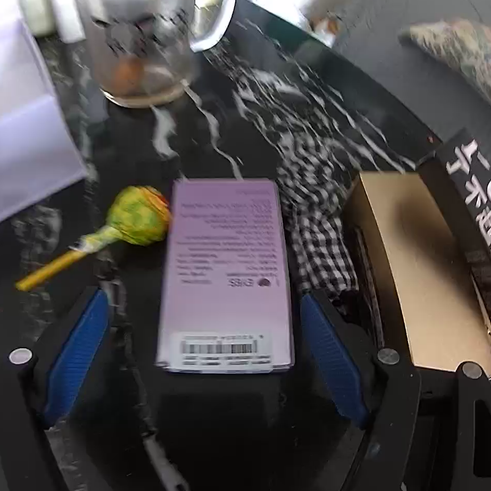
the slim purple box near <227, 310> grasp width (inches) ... 1.9
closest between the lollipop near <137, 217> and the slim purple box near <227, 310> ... slim purple box
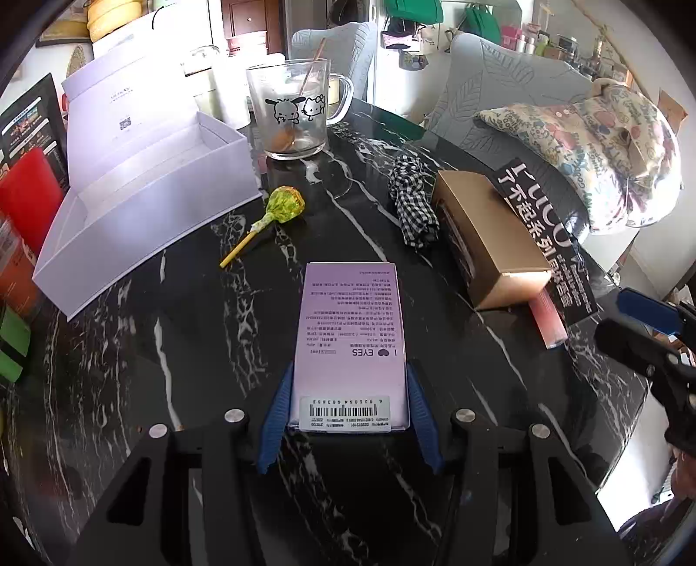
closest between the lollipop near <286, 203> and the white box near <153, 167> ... lollipop
